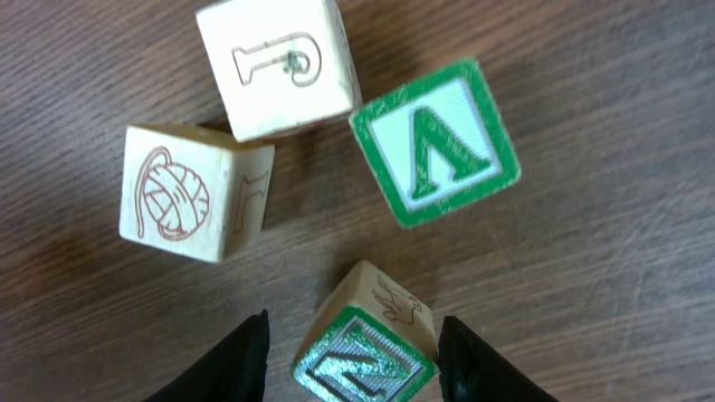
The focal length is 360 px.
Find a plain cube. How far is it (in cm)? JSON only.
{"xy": [274, 39], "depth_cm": 7.9}
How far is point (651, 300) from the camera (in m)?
0.110
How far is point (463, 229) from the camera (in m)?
0.113
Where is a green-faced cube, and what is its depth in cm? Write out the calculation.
Pixel: (430, 132)
Endpoints: (373, 171), (499, 117)
Size in pixels = sqrt((499 - 373)**2 + (171 - 117)**2) = 137 px
Physical size ~ 2.9 cm
Distance = focal length * physical size / size in pixels = 360 * 2.9 / 137 = 7.6 cm
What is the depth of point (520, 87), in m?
0.102
